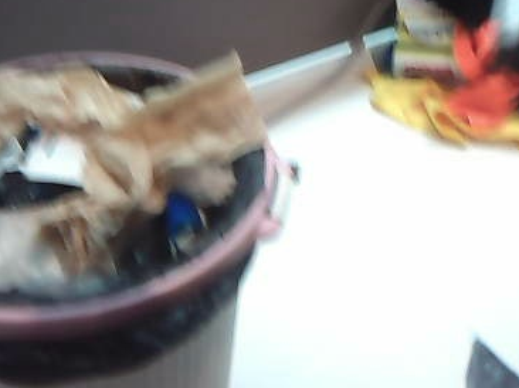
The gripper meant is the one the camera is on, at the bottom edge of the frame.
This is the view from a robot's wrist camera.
Where does the trash can at (115, 370) sit, left or right, with respect to the gripper? Reply in plain English.
With respect to the fingers, the trash can at (115, 370) is located on the left.
How far away along the pointing direction is the trash can at (115, 370) from the gripper fingertips (inches)? Reply in plain English.
Projected onto the approach axis, the distance from the fingertips to the trash can at (115, 370) comes to 6 in.
